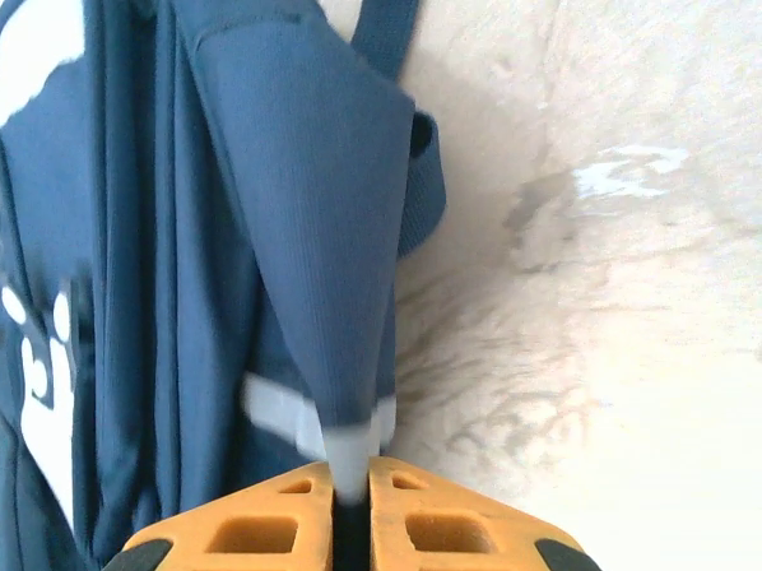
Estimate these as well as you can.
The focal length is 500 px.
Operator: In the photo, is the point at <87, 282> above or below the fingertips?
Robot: above
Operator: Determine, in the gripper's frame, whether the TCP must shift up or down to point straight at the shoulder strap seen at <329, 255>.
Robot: up
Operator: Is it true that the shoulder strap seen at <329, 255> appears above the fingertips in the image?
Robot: yes
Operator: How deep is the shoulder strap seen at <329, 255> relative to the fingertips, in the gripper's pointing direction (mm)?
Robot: 15
